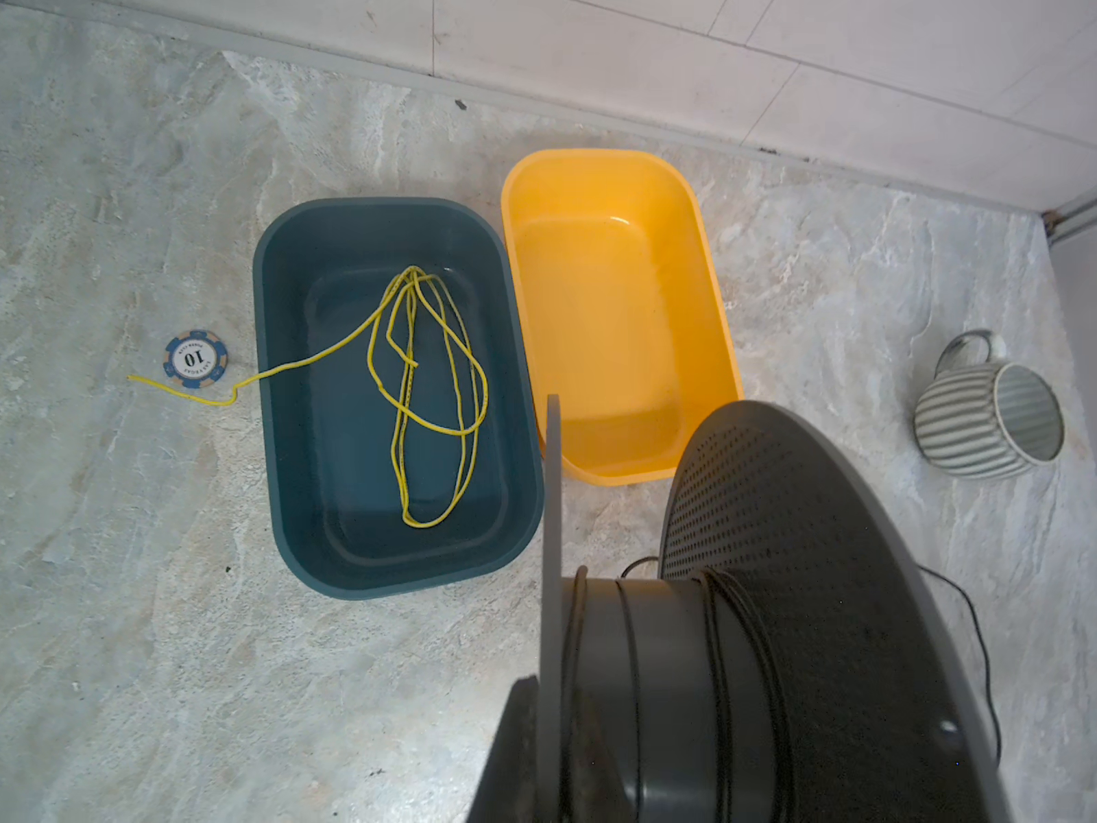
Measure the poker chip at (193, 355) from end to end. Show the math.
Actual size ≈ 4.0 cm
Edges: (186, 332), (204, 386)
Size in the image = √((204 - 186)² + (386 - 332)²) = 57 px
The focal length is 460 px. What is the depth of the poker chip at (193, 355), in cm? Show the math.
Depth = focal length × actual size / size in the image = 460 × 4.0 / 57 = 32.3 cm
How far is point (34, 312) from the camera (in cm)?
31.5
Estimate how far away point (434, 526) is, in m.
0.341
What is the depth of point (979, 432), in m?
0.399
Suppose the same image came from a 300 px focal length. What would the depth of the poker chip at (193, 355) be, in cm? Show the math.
Depth = focal length × actual size / size in the image = 300 × 4.0 / 57 = 21.1 cm
